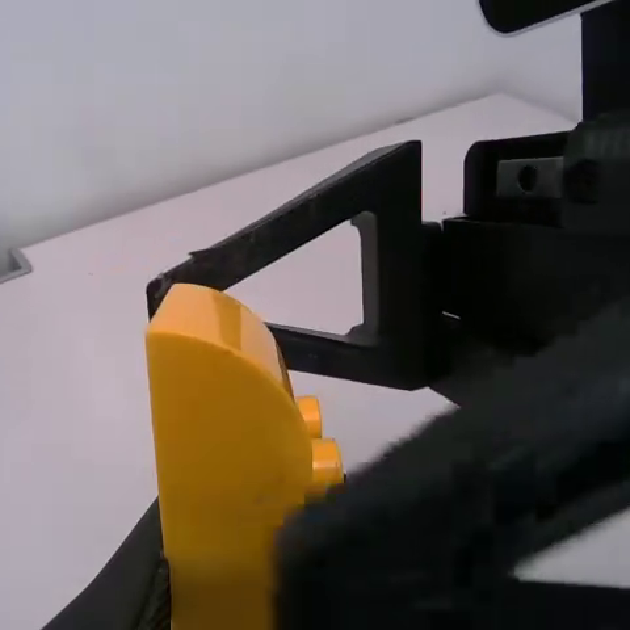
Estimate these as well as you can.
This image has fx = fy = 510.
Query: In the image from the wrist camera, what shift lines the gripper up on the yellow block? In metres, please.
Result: Left: 0.004 metres, up: 0.029 metres.
